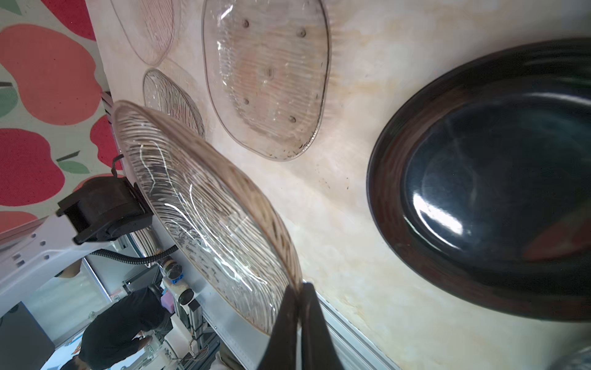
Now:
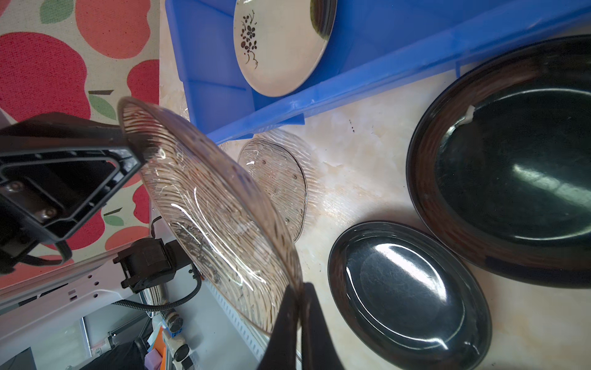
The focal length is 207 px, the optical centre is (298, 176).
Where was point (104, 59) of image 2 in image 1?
out of view
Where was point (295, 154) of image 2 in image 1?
out of view
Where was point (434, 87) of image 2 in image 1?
out of view
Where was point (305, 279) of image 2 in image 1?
[323, 204]
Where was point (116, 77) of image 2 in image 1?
out of view
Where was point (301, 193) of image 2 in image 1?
[315, 62]
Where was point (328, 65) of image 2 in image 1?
out of view
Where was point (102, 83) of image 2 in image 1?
out of view
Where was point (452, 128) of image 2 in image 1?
out of view
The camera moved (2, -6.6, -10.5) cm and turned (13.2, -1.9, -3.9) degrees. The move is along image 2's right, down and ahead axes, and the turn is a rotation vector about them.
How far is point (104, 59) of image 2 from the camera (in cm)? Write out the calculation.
Match in image 1: out of view, so can't triangulate
Depth ≈ 46.9 cm
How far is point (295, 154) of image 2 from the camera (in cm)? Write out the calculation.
Match in image 1: out of view, so can't triangulate
Depth ≈ 28.4 cm
